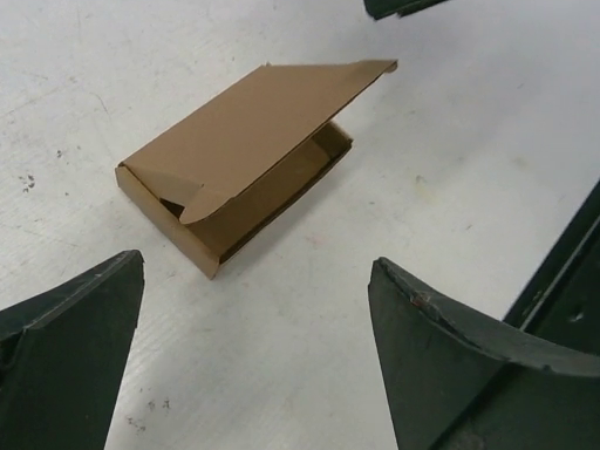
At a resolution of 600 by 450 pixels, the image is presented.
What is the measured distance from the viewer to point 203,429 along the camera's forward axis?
24.0 cm

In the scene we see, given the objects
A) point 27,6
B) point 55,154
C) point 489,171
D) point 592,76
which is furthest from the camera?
point 592,76

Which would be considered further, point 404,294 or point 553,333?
point 553,333

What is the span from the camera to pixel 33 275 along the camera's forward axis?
0.243 meters

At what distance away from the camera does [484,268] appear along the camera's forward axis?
0.332 meters

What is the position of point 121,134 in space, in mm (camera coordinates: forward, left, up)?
(291, 116, 59)

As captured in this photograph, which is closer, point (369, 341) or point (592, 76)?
point (369, 341)

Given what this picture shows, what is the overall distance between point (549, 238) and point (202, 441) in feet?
0.943

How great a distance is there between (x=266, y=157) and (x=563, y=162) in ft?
1.007

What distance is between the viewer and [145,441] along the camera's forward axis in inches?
9.06

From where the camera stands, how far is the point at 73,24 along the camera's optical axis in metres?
0.313

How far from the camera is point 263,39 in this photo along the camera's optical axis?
0.358 metres

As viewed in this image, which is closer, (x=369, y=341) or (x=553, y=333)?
(x=369, y=341)

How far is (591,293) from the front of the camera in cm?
34.8

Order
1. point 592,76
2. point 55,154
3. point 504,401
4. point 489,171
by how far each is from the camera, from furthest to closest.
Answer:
1. point 592,76
2. point 489,171
3. point 55,154
4. point 504,401

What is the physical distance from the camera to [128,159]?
0.845 ft

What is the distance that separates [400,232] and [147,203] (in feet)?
0.558

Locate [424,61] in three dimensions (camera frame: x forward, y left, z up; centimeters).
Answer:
(40.0, -10.7, 14.1)

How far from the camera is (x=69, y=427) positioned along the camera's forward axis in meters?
0.096

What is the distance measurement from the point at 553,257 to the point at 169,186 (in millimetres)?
287

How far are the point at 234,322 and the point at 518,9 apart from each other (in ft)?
1.400

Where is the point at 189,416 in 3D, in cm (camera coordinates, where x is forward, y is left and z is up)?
(24.0, 5.8, -10.1)

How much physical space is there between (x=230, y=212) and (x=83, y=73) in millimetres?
141
